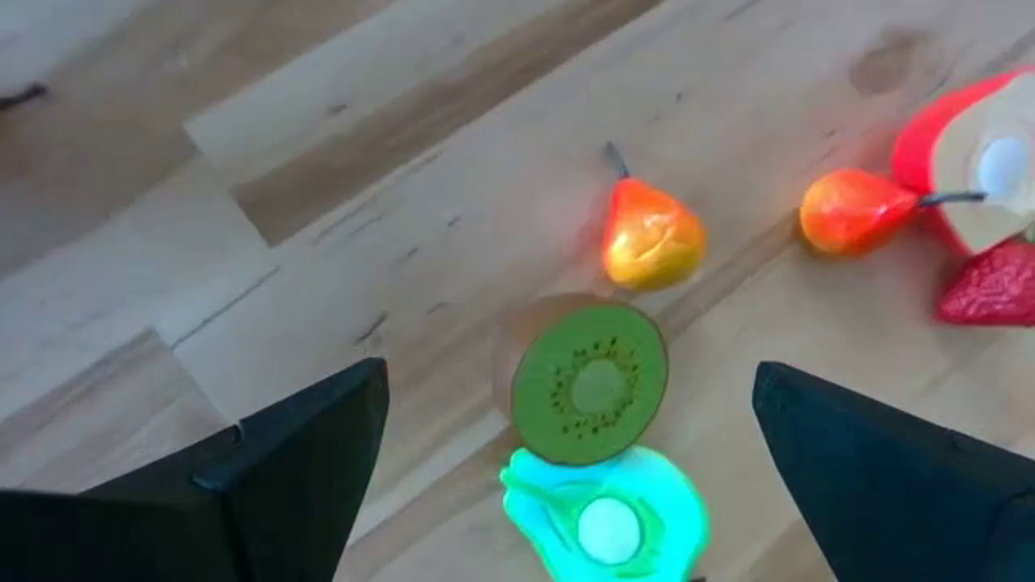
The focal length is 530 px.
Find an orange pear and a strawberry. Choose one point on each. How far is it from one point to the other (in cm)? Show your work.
Orange pear: pixel (654, 236), depth ≈ 15.6 cm
Strawberry: pixel (995, 285), depth ≈ 18.5 cm
Difference across the image ≈ 13.1 cm
Depth difference = 18.5 - 15.6 = 2.9 cm
Total distance = √(difference across the image² + depth difference²) = √(13.1² + 2.9²) = 13.4 cm
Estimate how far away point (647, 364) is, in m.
0.152
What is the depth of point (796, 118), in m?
0.194
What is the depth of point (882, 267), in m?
0.202
